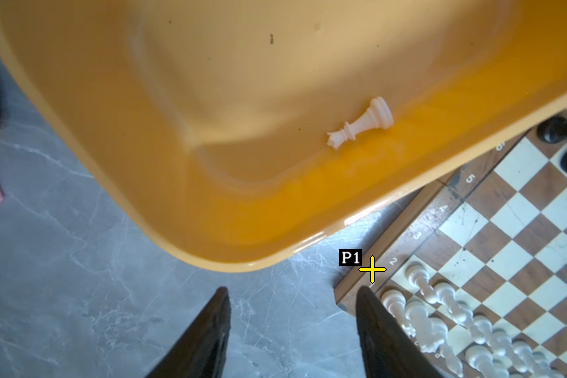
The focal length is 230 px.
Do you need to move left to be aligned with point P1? No
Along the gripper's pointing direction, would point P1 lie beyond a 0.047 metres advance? Yes
